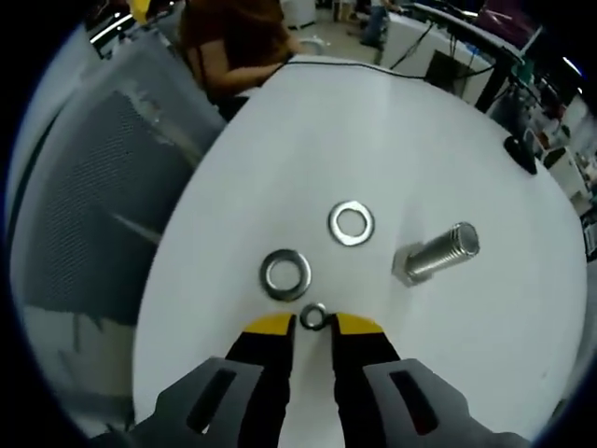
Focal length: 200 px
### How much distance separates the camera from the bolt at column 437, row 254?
8.9 centimetres

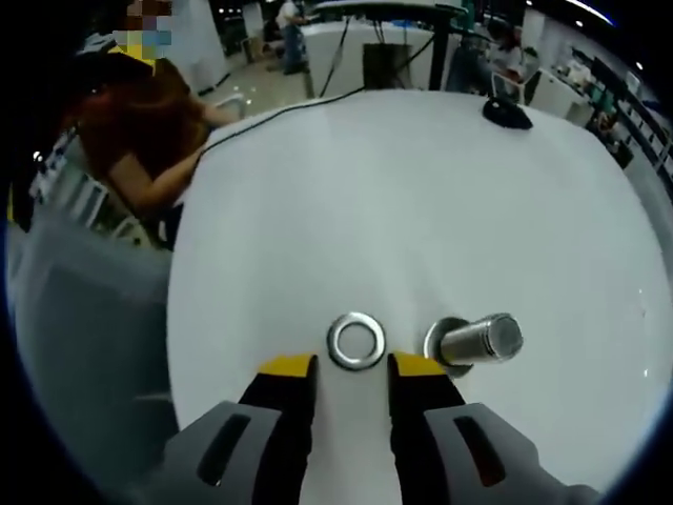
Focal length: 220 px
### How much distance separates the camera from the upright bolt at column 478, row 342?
6.9 centimetres

